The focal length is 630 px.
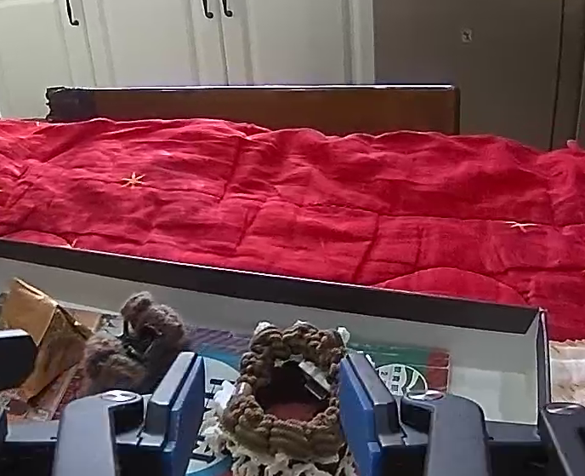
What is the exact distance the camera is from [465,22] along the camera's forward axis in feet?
3.987

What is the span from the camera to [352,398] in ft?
0.370

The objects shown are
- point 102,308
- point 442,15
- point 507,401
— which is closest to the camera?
point 507,401

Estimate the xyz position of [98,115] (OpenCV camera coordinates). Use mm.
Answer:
(-223, -140, 696)

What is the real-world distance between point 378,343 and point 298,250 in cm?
10.6

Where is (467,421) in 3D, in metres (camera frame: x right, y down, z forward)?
(0.026, 0.027, 0.088)

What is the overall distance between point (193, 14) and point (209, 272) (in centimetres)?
156.2

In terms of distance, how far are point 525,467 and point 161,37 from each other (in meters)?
1.856

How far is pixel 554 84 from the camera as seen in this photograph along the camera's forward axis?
1229 mm

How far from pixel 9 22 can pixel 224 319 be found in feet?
6.338

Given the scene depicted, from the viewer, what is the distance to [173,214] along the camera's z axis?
0.438 m

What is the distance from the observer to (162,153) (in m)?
0.514

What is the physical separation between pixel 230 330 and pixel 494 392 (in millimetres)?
137

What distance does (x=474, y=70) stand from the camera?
1.264 metres

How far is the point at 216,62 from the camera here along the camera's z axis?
5.876 feet

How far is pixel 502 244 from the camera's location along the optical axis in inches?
15.18

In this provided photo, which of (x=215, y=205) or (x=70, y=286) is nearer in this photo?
(x=70, y=286)

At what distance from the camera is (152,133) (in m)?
0.545

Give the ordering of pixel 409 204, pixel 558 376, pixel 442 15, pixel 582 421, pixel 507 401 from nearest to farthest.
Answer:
pixel 582 421, pixel 507 401, pixel 558 376, pixel 409 204, pixel 442 15

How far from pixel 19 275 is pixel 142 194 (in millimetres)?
125

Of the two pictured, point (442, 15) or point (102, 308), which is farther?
point (442, 15)

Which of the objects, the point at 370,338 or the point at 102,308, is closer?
the point at 370,338

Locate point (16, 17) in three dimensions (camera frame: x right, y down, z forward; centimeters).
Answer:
(-90.1, -71.6, 184.6)
